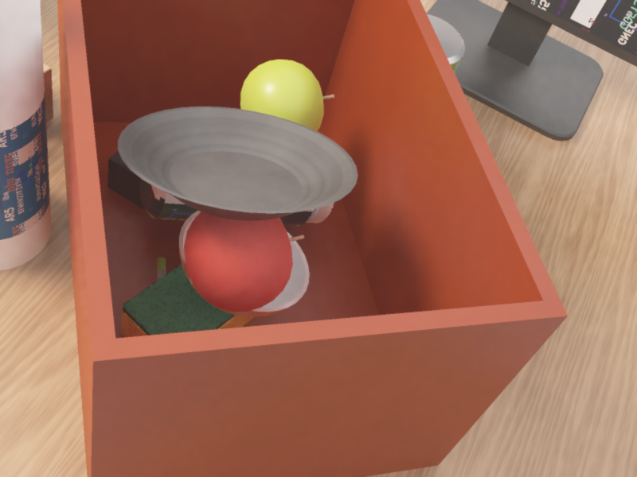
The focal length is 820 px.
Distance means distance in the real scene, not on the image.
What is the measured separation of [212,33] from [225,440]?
0.37 meters

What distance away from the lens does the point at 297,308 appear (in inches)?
27.06

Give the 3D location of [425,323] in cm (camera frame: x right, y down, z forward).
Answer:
(5.7, 4.5, 43.7)

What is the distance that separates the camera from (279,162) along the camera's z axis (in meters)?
0.59

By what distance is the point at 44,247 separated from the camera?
0.67 meters

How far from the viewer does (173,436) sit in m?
0.47

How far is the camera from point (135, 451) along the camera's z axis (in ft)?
1.56

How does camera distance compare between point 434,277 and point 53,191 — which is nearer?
point 434,277

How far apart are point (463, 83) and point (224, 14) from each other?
32.4cm

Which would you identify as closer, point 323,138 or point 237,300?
point 237,300

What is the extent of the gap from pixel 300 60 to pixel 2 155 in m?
0.31

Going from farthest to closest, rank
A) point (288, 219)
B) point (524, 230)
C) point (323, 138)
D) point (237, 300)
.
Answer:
point (288, 219), point (323, 138), point (237, 300), point (524, 230)

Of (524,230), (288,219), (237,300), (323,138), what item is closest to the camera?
(524,230)

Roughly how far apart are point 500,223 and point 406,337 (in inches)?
4.45

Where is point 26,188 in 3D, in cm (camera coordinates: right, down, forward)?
(-21.2, -3.7, 59.4)

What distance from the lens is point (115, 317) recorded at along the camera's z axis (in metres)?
0.64

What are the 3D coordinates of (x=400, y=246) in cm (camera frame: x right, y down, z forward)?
(6.6, 0.7, 65.0)

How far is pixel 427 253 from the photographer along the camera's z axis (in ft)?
1.98

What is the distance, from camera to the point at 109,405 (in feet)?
1.38

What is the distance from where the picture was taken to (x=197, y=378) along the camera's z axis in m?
0.42

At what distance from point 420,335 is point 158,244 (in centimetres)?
32.3

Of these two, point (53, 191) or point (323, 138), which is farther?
point (53, 191)

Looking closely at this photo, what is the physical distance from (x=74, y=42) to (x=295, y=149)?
0.17 meters
